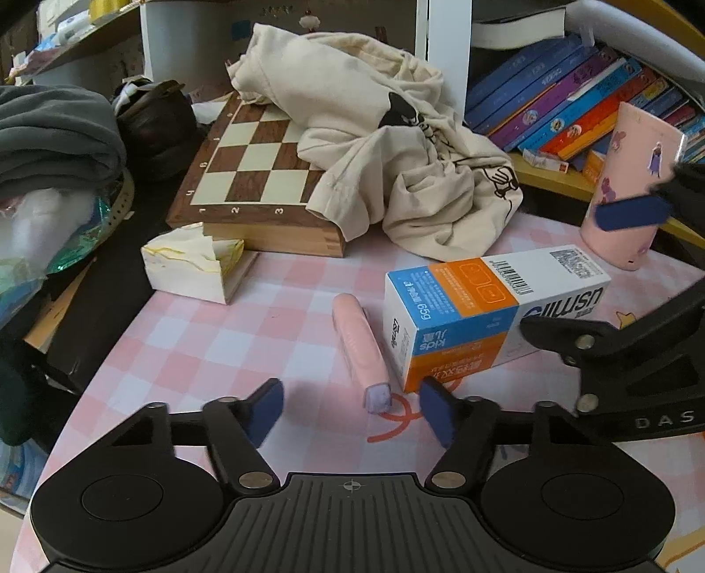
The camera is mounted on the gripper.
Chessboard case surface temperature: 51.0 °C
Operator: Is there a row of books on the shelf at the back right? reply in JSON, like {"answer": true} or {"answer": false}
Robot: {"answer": true}
Operator: nearer the camera? the pink tube at <360, 351> or the checked counter at <198, 335>
Reply in plain English.
Robot: The pink tube.
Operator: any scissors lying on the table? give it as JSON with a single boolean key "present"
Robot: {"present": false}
Operator: camera to the spot at <294, 89> distance pls
Reply in plain English.
Robot: Estimated at 188 mm.
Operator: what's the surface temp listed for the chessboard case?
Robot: 51.0 °C
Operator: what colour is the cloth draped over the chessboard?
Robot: cream
Operator: What's the range from the camera to the pink cup at <626, 190>? Reply in plain English.
Robot: 217 mm, roughly.
Operator: Check the photo: how much farther is the spot at <621, 324> than the spot at <470, 284>? Reply in plain English.
Robot: I'd say 49 mm.
